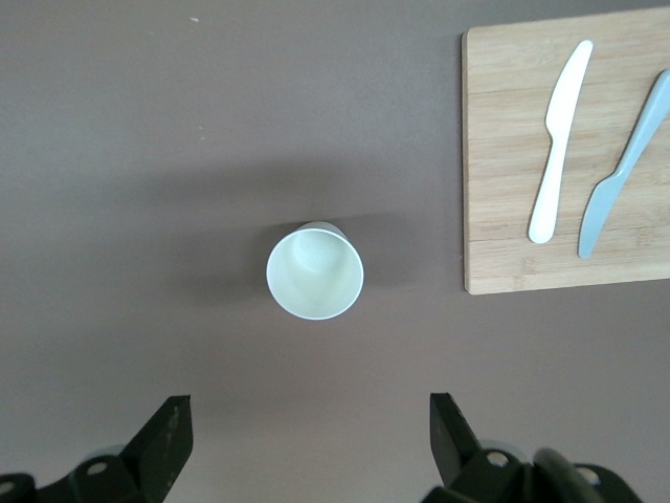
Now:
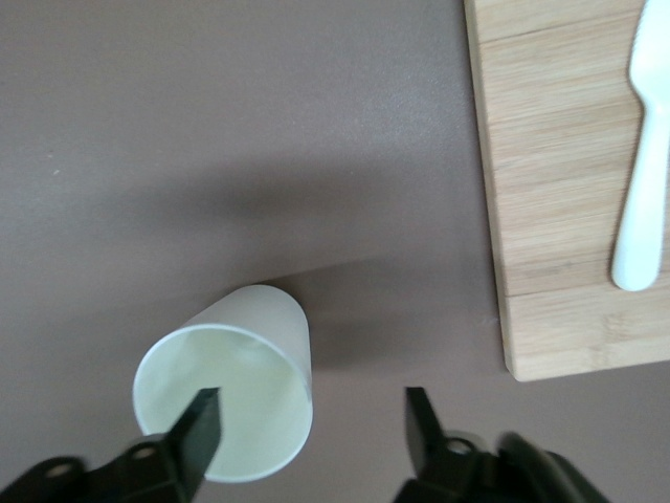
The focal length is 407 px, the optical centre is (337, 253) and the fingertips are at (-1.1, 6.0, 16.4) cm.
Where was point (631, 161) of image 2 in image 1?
[544, 169]
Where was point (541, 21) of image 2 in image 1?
[502, 86]
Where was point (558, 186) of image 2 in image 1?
[503, 178]
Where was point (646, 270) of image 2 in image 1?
[546, 233]
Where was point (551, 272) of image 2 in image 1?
[495, 229]
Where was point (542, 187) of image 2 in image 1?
[495, 178]
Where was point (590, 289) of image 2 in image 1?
[516, 241]
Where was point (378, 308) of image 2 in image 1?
[391, 243]
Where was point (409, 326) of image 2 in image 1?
[409, 256]
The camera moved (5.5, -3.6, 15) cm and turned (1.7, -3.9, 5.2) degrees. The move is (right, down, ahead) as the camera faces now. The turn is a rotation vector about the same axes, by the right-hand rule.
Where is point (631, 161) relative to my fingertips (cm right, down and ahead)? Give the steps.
In image 1: (544, 169)
Lens distortion: small
With the camera's turn undone = (544, 169) rotated by (-1.7, 3.9, -5.2) degrees = (570, 158)
Parallax in x = 570 − 631 = -61 px
Pixels from centre = 570 − 337 = 233 px
Depth = (focal length × move right − pixels from centre × move ahead) ÷ parallax = (407 × 5.5 − 233 × 15) ÷ (-61) = (2238.5 − 3495) ÷ (-61) = -1256.5 ÷ (-61) = 20.6 cm
Right of the camera ≈ 15.1 cm
Down from the camera ≈ -4.7 cm
Offset = (right, down, depth) − fingertips = (15.1, -4.7, 20.6) − (-1.1, 6.0, 16.4) = (16.2, -10.7, 4.2) cm
Between the fingers? no
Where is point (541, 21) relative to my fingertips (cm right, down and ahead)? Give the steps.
In image 1: (502, 86)
Lens distortion: small
With the camera's turn undone = (502, 86) rotated by (-1.7, 3.9, -5.2) degrees = (517, 80)
Parallax in y = 80 − 21 = 59 px
Pixels from centre = 80 − 253 = -173 px
Depth = (focal length × move down − pixels from centre × move ahead) ÷ parallax = (407 × (-3.6) − (-173) × 15) ÷ 59 = (-1465.2 − (-2595)) ÷ 59 = 1129.8 ÷ 59 = 19.1 cm
Right of the camera ≈ 9.7 cm
Down from the camera ≈ -11.0 cm
Offset = (right, down, depth) − fingertips = (9.7, -11.0, 19.1) − (-1.1, 6.0, 16.4) = (10.8, -17.0, 2.7) cm
Between the fingers? no
